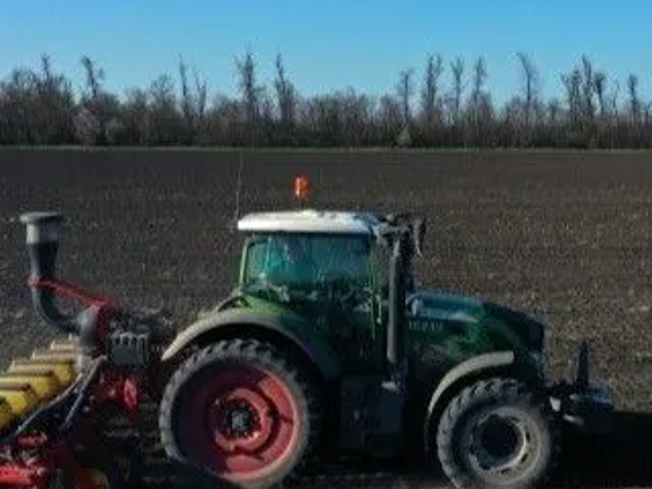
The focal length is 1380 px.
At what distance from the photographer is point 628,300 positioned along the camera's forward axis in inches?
634

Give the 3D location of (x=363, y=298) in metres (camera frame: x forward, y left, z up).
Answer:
(8.75, -0.24, -0.34)

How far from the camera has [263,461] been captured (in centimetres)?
858

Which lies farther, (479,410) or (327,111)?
(327,111)

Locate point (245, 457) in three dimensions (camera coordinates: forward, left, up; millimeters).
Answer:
(8615, 492, -1315)

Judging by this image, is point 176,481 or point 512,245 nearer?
point 176,481

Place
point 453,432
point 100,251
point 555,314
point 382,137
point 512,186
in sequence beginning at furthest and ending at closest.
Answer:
point 382,137 > point 512,186 > point 100,251 > point 555,314 > point 453,432

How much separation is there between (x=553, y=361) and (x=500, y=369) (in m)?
4.32

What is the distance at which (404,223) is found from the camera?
28.9ft

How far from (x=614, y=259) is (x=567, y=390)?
11533mm

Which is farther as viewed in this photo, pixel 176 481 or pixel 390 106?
pixel 390 106

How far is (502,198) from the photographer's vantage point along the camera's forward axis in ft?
100

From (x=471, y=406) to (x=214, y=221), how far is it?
56.5 ft

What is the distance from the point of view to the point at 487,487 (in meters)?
8.26

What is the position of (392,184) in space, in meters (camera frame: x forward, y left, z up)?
(35.35, -1.70, 1.54)

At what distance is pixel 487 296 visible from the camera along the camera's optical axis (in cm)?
1693

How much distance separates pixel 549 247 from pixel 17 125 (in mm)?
42762

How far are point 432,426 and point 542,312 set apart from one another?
7.09m

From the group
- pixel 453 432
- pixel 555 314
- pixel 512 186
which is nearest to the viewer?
pixel 453 432

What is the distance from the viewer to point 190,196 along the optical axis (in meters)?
30.4

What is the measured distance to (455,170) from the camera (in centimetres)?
4119

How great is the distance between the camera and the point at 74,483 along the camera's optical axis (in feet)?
26.5

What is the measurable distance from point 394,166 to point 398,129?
21.9 m
